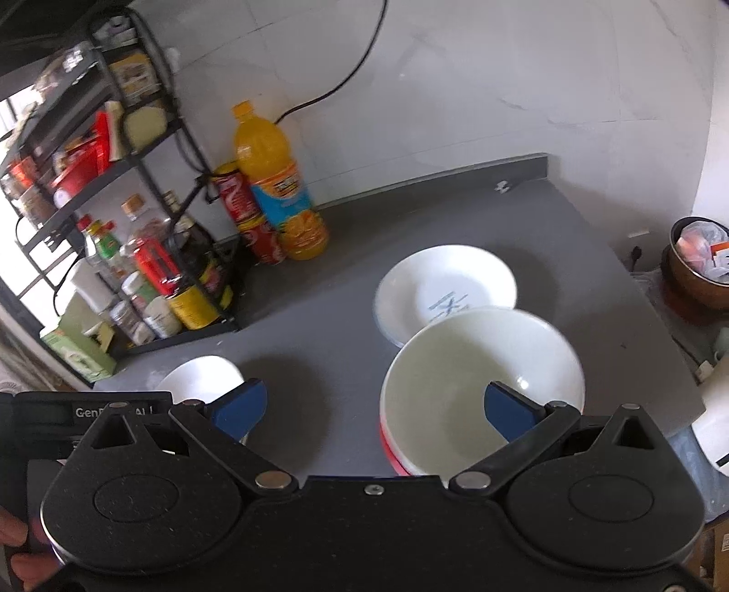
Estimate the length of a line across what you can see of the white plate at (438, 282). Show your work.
Real size: about 17.9 cm
Edges: (373, 311), (506, 265)
Apparent size = sqrt((506 - 373)^2 + (311 - 265)^2) = 141 px
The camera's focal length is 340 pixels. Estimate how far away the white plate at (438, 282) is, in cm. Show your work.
Distance from the camera = focal length * real size / apparent size = 340 * 17.9 / 141 = 43.2 cm
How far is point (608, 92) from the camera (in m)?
0.45
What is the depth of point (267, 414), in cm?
39.7
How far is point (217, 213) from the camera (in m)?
0.60
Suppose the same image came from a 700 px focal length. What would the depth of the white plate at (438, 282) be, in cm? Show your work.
Distance from the camera = focal length * real size / apparent size = 700 * 17.9 / 141 = 88.9 cm
